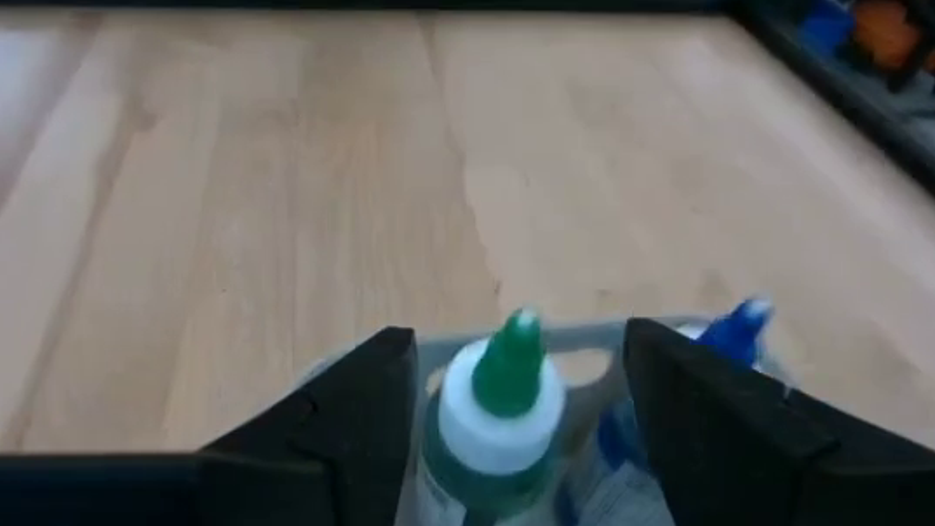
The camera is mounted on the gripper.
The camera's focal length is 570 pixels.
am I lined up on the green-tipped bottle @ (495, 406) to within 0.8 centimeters no
